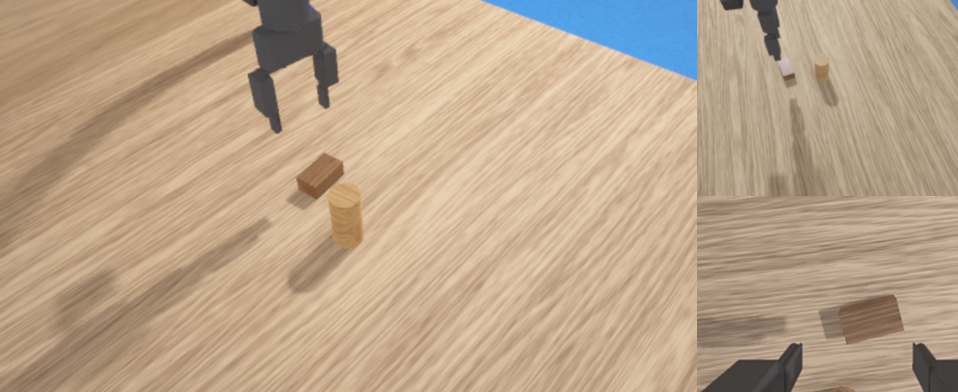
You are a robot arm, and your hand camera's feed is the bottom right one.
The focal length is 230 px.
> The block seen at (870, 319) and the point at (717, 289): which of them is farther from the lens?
the point at (717, 289)
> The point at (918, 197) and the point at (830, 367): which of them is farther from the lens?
the point at (830, 367)
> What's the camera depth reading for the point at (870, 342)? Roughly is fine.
about 253 mm
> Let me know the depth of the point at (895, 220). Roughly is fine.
about 227 mm
